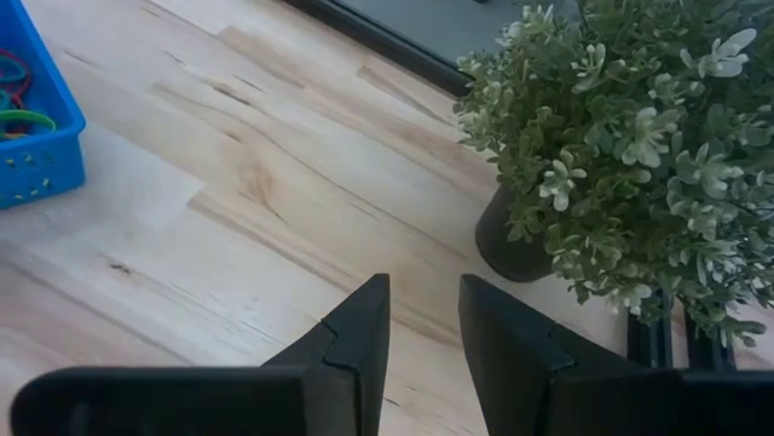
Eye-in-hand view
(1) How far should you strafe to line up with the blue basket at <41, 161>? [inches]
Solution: Left 7.6 inches
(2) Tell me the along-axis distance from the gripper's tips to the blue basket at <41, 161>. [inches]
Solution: About 4.2 inches
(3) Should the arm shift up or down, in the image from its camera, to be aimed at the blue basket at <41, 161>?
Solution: Up
